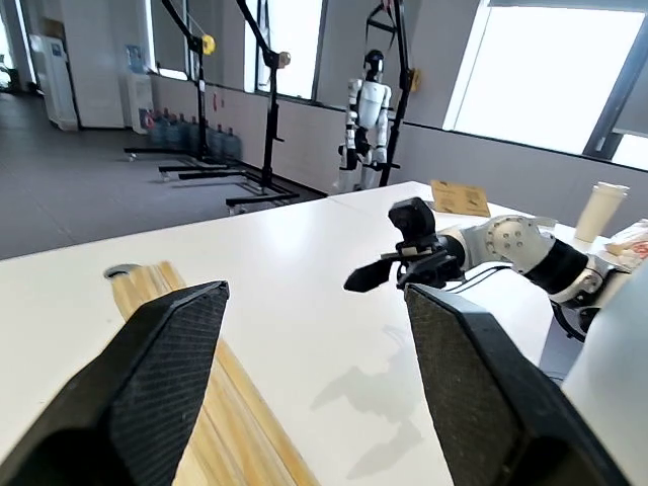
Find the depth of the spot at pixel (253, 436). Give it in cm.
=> Looks like 30.3 cm.
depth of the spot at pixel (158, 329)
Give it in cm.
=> 6.4 cm from the camera.
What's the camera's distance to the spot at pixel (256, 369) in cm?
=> Maybe 37.5 cm.
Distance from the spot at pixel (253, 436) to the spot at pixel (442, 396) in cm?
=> My estimate is 28.3 cm.
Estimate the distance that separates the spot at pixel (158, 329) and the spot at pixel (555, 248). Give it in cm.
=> ~43.7 cm
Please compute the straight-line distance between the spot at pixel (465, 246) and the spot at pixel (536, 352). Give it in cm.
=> Estimated: 23.3 cm.
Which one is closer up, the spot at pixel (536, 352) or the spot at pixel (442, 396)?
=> Looks like the spot at pixel (442, 396).
